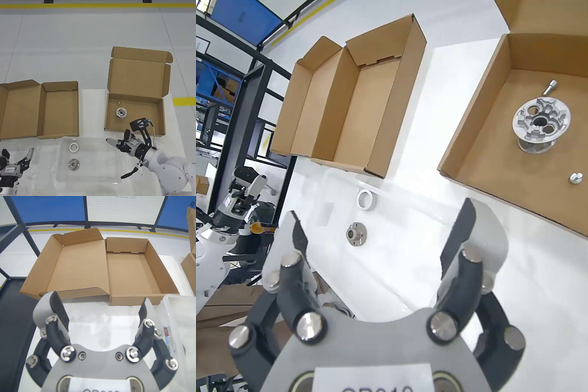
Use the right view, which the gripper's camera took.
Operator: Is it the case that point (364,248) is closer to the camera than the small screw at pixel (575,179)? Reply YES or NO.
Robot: NO.
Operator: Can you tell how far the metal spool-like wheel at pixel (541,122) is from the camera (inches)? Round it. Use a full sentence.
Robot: Measured from the camera, the metal spool-like wheel at pixel (541,122) is 8 inches away.
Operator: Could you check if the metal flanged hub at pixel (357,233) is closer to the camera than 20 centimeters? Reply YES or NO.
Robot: NO.
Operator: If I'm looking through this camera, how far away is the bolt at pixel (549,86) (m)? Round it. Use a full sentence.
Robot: The distance from the camera to the bolt at pixel (549,86) is 0.25 meters.
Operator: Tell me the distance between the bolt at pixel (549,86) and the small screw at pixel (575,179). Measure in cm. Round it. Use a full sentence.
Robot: The segment joining the bolt at pixel (549,86) and the small screw at pixel (575,179) has a length of 14 centimeters.
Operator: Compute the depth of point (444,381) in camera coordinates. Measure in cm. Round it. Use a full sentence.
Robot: The distance from the camera to point (444,381) is 5 centimeters.
